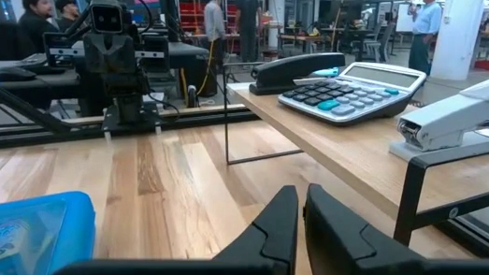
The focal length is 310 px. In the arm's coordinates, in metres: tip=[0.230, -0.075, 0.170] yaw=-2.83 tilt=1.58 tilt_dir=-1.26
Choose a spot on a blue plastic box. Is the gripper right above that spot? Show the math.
Blue plastic box: pixel (13, 271)
Where the gripper would land: below the picture
Error right in the picture ≈ -0.228 m
Error up in the picture ≈ 0.105 m
Picture right, in the arm's axes = (cos(yaw), sin(yaw)) = (cos(-2.83), sin(-2.83)) = (-0.952, -0.307)
Picture up, in the arm's axes = (-sin(yaw), cos(yaw)) = (0.307, -0.952)
Move = error right × picture right + error up × picture up = -0.228 × (-0.952, -0.307) + 0.105 × (0.307, -0.952) = (0.249, -0.030) m
New position = tip + move = (0.230, -0.075) + (0.249, -0.030) = (0.479, -0.105) m
Length of the move = √(0.249² + (-0.030)²) = 0.251 m
Lined up (within 0.02 m)? 0.251 ≥ 0.02, so no
